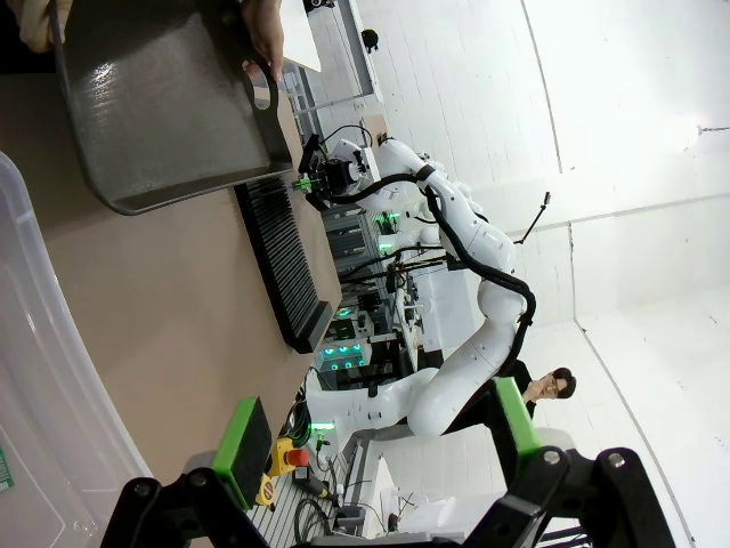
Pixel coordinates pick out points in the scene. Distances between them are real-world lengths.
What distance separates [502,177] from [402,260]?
6.348ft

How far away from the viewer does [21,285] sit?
0.204 metres

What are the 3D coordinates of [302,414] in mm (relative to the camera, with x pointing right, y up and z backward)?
(-159, -347, -1022)

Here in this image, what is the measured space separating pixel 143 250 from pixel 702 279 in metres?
5.885

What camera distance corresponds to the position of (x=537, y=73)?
359.6 centimetres

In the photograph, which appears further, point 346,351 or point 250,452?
point 346,351

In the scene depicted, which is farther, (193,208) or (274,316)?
(274,316)

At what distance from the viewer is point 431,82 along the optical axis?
3.828m

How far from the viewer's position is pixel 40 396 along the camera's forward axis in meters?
0.236

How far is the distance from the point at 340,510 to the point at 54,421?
109.8 centimetres

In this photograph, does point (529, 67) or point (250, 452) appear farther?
point (529, 67)

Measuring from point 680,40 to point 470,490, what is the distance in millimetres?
5162

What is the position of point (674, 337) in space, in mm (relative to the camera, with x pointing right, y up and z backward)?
(3423, -630, -3635)

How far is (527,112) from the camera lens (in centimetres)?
379.0

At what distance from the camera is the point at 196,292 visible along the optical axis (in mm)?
520

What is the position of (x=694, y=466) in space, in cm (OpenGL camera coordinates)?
(257.6, -145.4, -224.6)

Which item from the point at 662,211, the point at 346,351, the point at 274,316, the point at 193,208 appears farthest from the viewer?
the point at 662,211

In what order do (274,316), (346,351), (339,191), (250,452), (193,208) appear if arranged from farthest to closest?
(346,351), (339,191), (274,316), (193,208), (250,452)

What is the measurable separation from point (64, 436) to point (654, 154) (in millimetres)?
5088

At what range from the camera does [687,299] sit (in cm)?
407.2

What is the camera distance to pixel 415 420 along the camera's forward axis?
3.257ft

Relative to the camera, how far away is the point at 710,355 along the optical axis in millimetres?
3162

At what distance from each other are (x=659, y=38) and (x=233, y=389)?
5097mm
